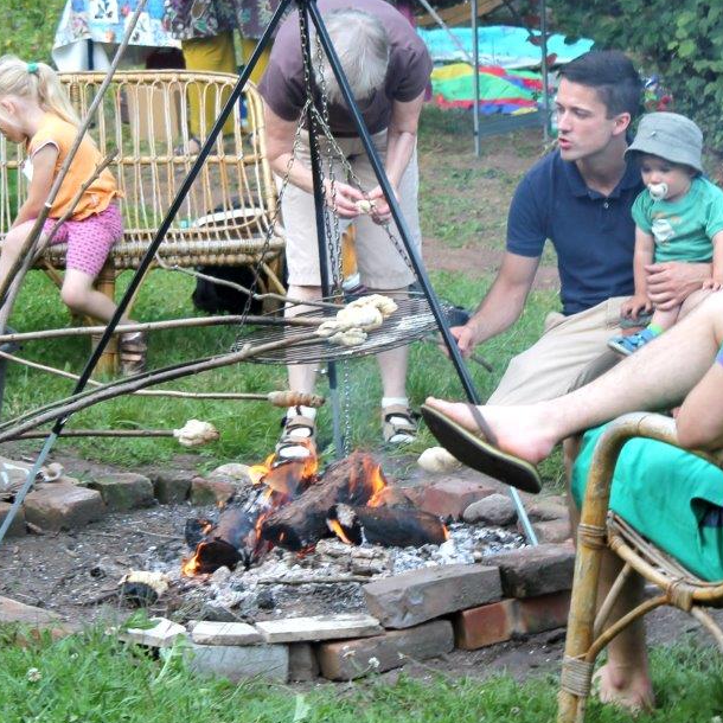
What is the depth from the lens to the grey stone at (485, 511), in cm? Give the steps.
Edges: (461, 516), (516, 516)
True size parallel to the image plane ≈ 15.9 cm
Apparent size = 516 - 461 = 55 px
Focal length ≈ 1630 px
Depth = focal length × true size / apparent size = 1630 × 15.9 / 55 = 471.2 cm
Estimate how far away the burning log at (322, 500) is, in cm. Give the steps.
Edges: (266, 545), (381, 467)
True size parallel to the image plane ≈ 38.2 cm
Apparent size = √((381 - 266)² + (545 - 467)²) = 139 px
Depth = focal length × true size / apparent size = 1630 × 38.2 / 139 = 448.0 cm
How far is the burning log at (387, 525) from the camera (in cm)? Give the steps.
Edges: (328, 525), (446, 526)
True size parallel to the image plane ≈ 32.3 cm
Apparent size = √((446 - 328)² + (526 - 525)²) = 118 px
Depth = focal length × true size / apparent size = 1630 × 32.3 / 118 = 446.2 cm
